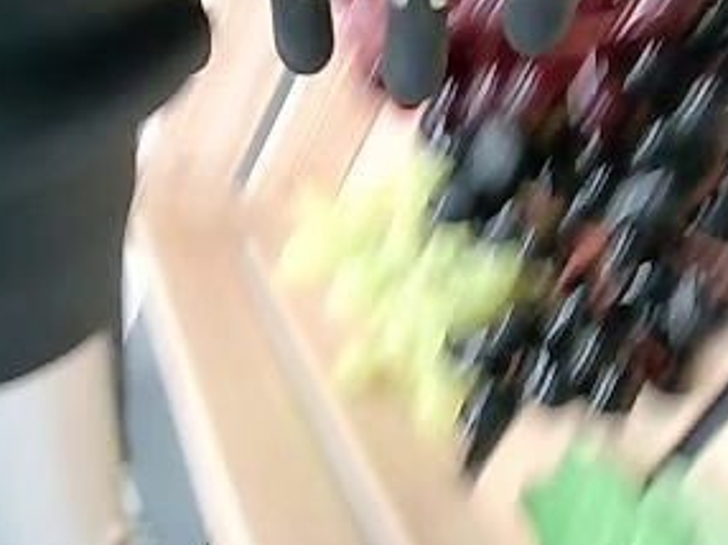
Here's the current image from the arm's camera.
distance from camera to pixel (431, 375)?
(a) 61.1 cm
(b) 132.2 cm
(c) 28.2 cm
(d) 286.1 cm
(c) 28.2 cm
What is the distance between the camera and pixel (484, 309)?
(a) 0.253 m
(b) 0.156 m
(a) 0.253 m
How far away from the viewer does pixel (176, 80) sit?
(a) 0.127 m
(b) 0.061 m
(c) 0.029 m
(b) 0.061 m
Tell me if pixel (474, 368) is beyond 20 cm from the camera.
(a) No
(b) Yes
(b) Yes
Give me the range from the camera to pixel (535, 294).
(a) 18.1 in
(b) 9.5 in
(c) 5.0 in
(b) 9.5 in
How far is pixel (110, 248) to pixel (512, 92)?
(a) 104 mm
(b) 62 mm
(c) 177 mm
(c) 177 mm
